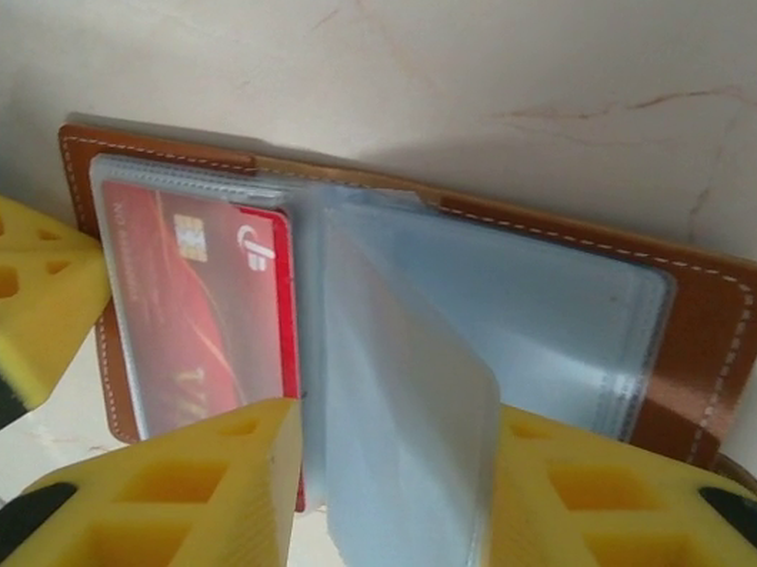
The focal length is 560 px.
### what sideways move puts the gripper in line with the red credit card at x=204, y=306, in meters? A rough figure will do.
left 0.04 m

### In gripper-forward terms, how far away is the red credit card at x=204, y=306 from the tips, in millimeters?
approx. 44 mm

